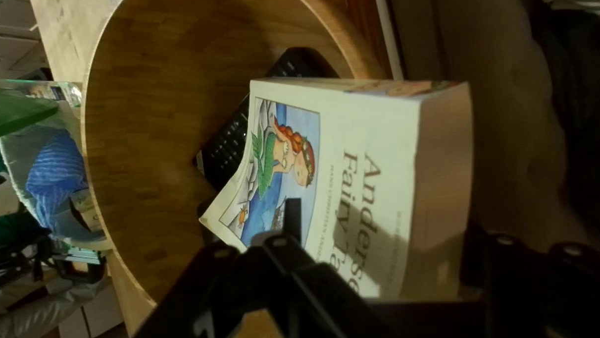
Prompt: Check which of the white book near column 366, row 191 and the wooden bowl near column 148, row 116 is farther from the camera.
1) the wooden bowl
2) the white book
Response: 1

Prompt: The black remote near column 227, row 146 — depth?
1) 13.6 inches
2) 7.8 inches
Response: 1

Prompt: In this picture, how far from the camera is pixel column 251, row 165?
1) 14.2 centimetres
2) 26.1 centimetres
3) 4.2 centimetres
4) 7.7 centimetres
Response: 2

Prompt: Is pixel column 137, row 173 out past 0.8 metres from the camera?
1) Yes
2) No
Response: 2

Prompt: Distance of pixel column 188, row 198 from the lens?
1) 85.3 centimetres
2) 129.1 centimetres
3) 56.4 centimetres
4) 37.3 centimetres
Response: 4

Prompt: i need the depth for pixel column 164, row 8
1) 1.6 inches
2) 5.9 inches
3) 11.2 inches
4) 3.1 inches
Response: 3

